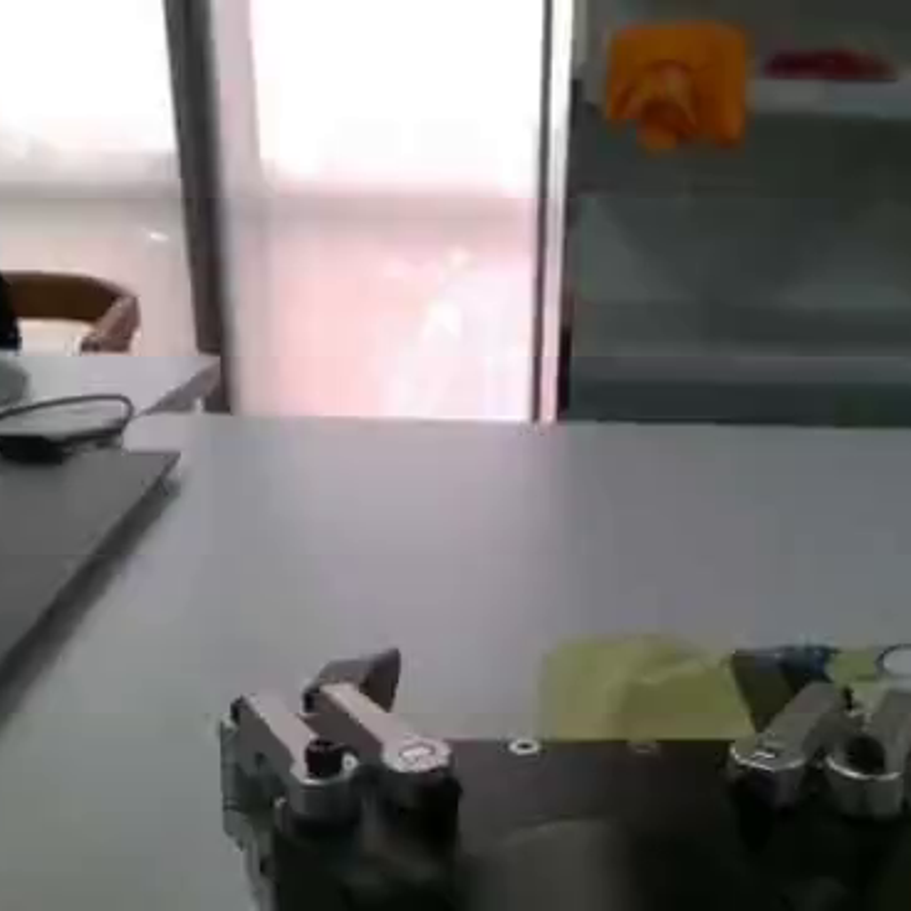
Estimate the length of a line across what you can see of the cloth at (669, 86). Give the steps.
Physical size ≈ 17.7 cm
Opposite edges: (607, 86), (746, 86)
Apparent size = 746 - 607 = 139 px
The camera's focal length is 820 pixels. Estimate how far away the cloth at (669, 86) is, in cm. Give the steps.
Distance = focal length * physical size / apparent size = 820 * 17.7 / 139 = 104.4 cm
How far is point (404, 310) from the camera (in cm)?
171.5
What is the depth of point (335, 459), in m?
0.528
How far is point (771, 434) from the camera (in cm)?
61.0
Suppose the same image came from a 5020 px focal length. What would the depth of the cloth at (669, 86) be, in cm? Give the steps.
Distance = focal length * physical size / apparent size = 5020 * 17.7 / 139 = 639.2 cm
